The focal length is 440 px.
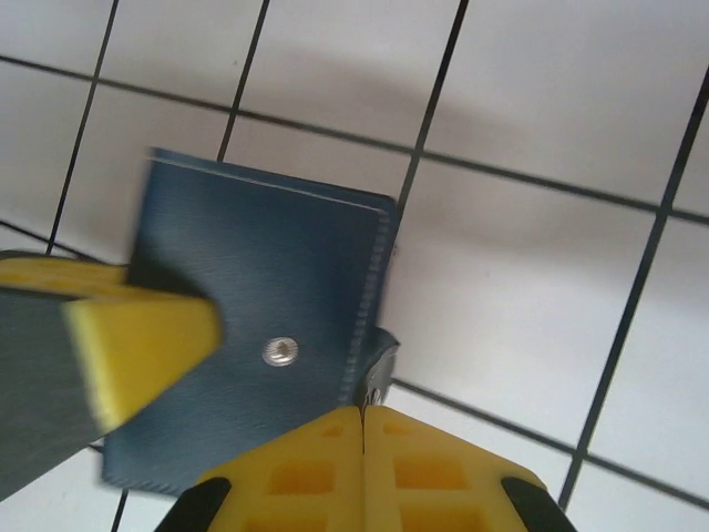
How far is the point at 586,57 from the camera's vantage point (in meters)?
0.176

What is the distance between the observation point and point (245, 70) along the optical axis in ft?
0.735

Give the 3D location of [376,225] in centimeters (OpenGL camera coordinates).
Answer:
(0.7, 1.3, -13.0)

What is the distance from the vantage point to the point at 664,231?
0.166 metres

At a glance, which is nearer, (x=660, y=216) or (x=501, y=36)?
(x=660, y=216)

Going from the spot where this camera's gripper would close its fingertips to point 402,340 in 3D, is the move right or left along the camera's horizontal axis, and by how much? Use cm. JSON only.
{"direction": "right", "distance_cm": 1.9}

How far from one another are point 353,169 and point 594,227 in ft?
0.345

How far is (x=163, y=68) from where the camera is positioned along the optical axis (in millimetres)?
240

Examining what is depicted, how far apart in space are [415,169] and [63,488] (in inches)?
10.43

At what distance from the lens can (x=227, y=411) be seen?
13.1 centimetres

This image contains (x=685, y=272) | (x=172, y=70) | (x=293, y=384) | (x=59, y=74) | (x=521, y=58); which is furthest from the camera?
(x=59, y=74)

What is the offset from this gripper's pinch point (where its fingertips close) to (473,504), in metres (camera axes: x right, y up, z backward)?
(0.014, 0.004, 0.036)

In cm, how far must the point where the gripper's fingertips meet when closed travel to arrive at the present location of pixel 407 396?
10.4

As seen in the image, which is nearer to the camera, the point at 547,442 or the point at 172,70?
the point at 547,442

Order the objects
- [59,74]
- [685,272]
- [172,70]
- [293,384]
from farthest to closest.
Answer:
1. [59,74]
2. [172,70]
3. [685,272]
4. [293,384]

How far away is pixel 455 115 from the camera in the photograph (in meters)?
0.191

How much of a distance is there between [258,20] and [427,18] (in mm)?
87

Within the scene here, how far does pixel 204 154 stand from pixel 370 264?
14.3 cm

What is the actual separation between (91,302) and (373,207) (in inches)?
3.10

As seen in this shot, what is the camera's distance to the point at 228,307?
130 mm

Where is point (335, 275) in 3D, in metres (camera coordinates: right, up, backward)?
(-0.006, -0.001, -0.130)

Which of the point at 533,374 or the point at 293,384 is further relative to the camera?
the point at 533,374

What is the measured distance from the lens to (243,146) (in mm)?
222

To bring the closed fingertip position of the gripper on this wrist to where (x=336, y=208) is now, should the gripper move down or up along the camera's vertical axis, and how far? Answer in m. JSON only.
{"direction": "up", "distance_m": 0.053}

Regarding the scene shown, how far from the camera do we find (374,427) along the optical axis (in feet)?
0.261

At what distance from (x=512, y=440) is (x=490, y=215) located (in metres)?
0.094

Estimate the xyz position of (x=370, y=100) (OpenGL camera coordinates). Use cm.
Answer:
(0.8, 7.9, -20.3)
